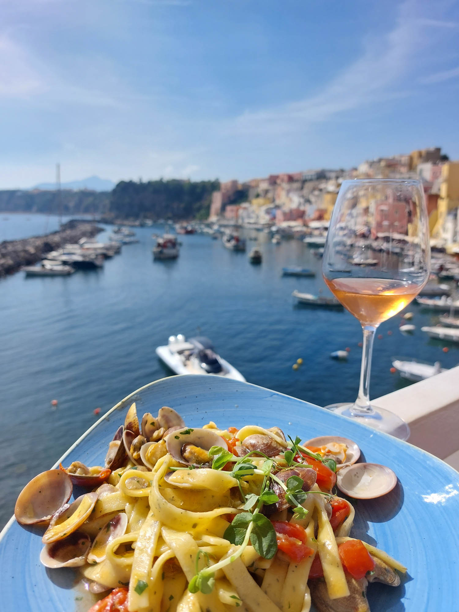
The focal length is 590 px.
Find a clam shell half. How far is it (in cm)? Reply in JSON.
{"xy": [42, 497], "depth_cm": 36.7}
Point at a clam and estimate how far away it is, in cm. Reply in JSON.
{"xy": [193, 445], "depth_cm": 39.4}
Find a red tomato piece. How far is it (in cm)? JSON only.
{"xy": [320, 472], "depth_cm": 37.2}
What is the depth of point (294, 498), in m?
0.337
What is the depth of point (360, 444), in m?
0.412
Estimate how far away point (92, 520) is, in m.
0.357
